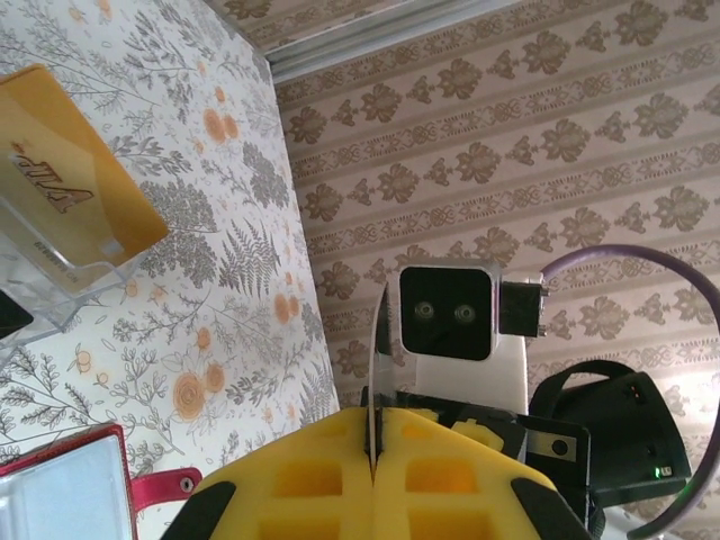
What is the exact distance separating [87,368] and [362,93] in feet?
2.045

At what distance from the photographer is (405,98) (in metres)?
0.735

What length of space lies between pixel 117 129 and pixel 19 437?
23.7cm

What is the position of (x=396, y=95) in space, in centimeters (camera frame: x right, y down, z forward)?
(5.5, -29.7, 73.9)

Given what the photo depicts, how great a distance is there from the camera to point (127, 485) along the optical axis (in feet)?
0.962

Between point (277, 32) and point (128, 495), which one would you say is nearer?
point (128, 495)

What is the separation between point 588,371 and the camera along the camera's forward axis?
25.5 centimetres

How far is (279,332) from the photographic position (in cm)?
55.8

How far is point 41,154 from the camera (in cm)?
17.9

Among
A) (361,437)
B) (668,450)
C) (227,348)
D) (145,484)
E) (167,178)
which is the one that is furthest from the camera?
(227,348)

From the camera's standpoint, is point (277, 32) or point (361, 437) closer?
point (361, 437)

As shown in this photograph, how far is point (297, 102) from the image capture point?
78.6cm

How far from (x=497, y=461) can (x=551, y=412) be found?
0.193 metres

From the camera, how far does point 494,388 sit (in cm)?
19.6

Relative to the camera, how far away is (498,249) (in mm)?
702

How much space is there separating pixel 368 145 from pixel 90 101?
481mm

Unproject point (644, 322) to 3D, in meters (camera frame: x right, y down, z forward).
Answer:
(0.418, 0.077, 0.647)

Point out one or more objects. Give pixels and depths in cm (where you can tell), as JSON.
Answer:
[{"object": "clear rack", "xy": [45, 264]}, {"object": "orange card", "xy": [79, 186], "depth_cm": 19.0}]
